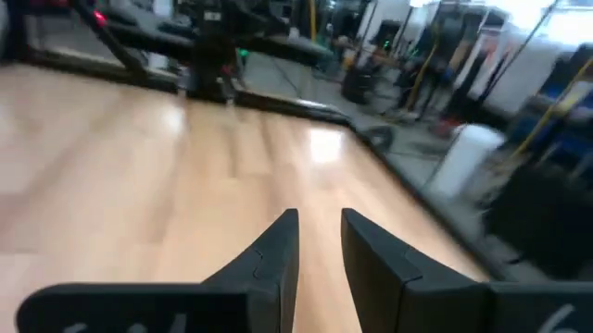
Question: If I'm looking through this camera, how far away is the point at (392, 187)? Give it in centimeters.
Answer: ~54.5 centimeters

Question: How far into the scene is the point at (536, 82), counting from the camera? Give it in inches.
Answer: ~120.9 inches

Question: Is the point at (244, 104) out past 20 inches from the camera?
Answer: Yes

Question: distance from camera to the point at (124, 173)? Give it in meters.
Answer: ~0.374 meters

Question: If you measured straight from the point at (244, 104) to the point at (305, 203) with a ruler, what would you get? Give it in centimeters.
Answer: ~40.1 centimeters

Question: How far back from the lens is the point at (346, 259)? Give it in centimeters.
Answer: ~9.7 centimeters

